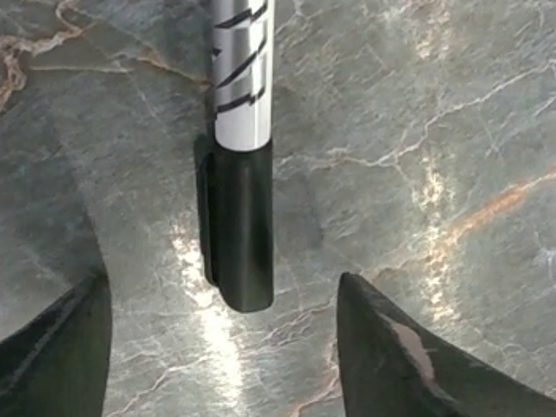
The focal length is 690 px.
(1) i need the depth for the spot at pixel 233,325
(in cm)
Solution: 16.5
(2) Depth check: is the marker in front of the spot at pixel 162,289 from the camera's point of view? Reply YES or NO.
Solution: YES
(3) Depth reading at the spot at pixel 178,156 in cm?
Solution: 13.2
